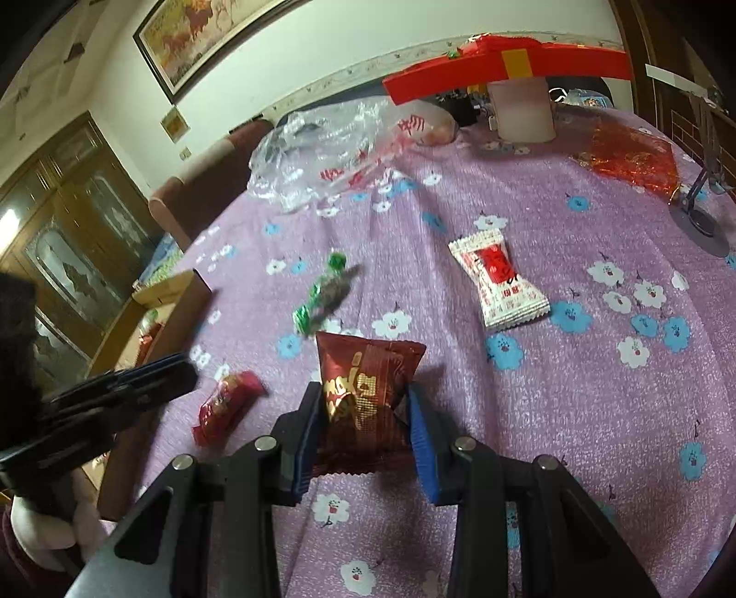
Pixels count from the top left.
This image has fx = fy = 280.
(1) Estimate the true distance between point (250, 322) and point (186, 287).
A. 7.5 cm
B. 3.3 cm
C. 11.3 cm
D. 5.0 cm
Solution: C.
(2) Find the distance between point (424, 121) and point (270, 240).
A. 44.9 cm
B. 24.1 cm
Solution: B.
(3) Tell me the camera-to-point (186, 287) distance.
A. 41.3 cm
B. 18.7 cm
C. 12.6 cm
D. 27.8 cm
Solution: D.
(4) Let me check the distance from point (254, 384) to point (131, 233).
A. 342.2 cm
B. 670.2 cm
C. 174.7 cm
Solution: A.
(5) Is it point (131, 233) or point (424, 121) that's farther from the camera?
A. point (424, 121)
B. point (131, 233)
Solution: B.
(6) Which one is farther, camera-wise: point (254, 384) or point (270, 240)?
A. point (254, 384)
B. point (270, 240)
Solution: B.
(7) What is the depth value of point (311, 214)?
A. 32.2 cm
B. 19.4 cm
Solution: A.
